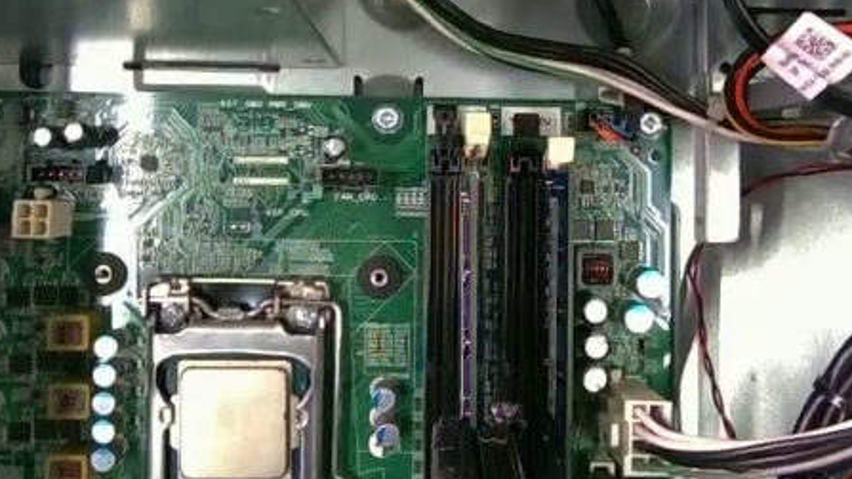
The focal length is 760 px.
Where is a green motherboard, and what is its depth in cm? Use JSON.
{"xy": [132, 325], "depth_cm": 20.3}
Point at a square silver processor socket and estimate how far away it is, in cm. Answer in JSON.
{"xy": [233, 436], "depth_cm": 19.9}
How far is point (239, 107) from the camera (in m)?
0.208
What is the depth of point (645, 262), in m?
0.207
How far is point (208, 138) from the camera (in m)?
0.207
